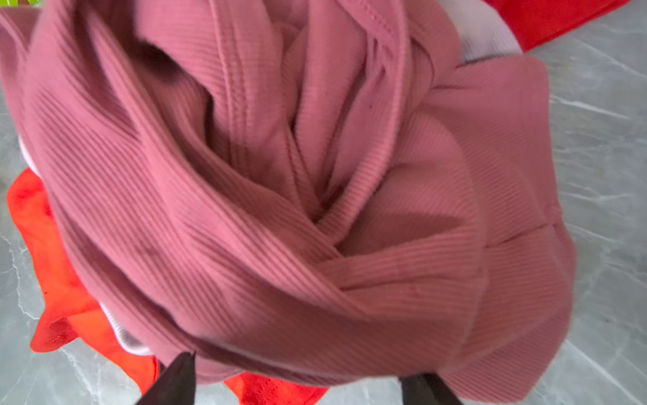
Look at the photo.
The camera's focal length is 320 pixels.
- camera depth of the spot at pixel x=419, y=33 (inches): 4
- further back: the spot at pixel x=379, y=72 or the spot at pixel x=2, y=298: spot at pixel x=2, y=298
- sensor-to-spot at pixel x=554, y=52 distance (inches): 8
